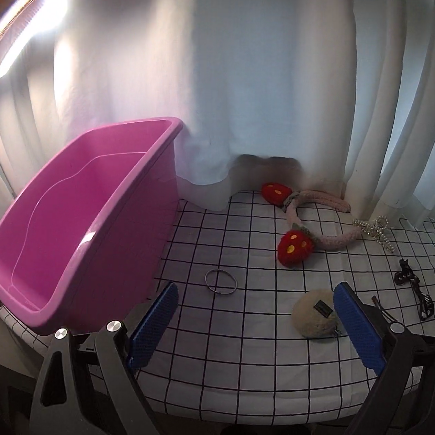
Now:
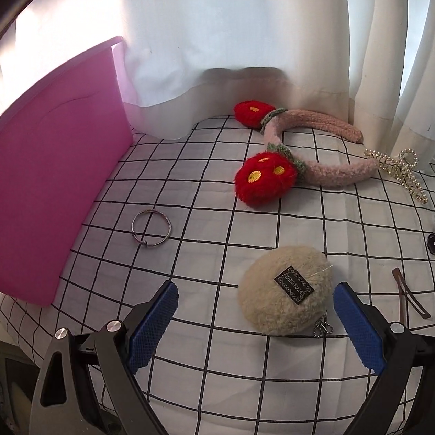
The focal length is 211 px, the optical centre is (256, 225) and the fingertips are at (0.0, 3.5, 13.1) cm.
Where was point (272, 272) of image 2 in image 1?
[311, 304]
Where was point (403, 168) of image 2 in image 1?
[378, 230]
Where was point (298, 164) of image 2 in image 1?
[314, 239]
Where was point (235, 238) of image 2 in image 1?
[280, 286]
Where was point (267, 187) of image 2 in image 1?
[298, 256]
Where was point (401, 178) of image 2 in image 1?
[376, 236]
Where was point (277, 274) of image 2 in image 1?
[314, 304]
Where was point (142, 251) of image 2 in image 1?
[217, 298]
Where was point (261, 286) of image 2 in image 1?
[307, 311]
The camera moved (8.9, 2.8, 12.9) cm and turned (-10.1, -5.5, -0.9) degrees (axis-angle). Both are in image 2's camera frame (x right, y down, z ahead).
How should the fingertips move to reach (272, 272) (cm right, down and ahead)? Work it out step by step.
Same point in image 1: (311, 304)
Lens distortion: too large to triangulate
Estimated depth ~ 14.5 cm
Right of the camera = (x - centre x) * depth / focal length = (272 - 256) * 14.5 / 211 = 1.1 cm
Down from the camera = (y - centre y) * depth / focal length = (272 - 225) * 14.5 / 211 = 3.2 cm
From the fingertips = (right, down, depth) - fingertips = (1.1, 3.2, 14.5) - (0.0, 3.5, 13.1) = (1.1, -0.3, 1.4) cm
Is that point where the fingertips would close? maybe
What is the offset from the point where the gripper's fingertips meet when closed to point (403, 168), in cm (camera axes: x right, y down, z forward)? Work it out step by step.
Same point in image 1: (378, 230)
Lens distortion: too large to triangulate
Estimated depth ~ 22.8 cm
Right of the camera ~ 19.9 cm
Down from the camera ~ -7.6 cm
From the fingertips = (right, down, depth) - fingertips = (19.9, -7.6, 22.8) - (0.0, 3.5, 13.1) = (19.9, -11.1, 9.7) cm
Is that point where the fingertips would close? no
